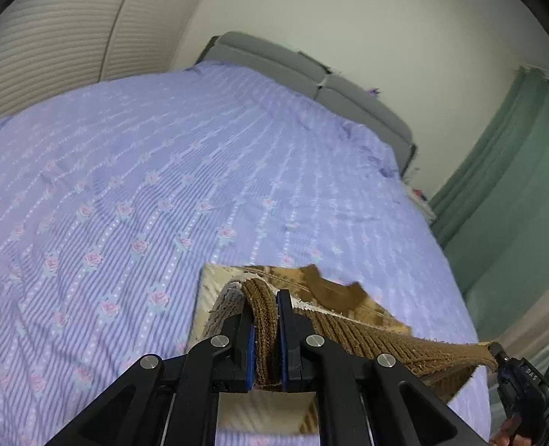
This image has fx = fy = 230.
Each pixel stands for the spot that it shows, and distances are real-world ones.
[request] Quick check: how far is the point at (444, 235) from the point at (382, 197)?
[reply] I get 1.27 m.
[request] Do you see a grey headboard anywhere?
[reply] Yes.
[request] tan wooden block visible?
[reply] No.
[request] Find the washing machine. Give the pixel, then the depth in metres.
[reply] I can't answer that: there isn't a washing machine in the photo.
